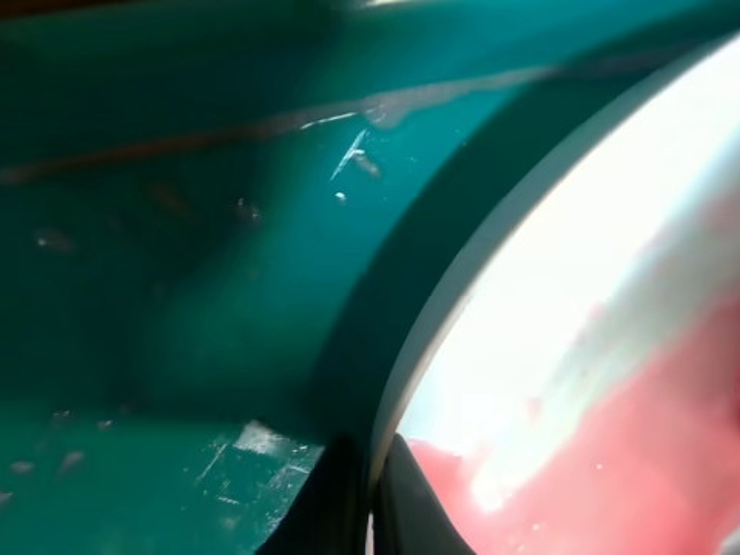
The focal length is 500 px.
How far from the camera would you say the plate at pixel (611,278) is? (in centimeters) 10
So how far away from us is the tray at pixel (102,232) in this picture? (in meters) 0.07
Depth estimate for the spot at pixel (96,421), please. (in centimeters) 9
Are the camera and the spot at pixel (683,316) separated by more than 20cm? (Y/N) N
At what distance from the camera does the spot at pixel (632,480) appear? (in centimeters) 12
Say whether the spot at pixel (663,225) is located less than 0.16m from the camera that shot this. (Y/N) Y
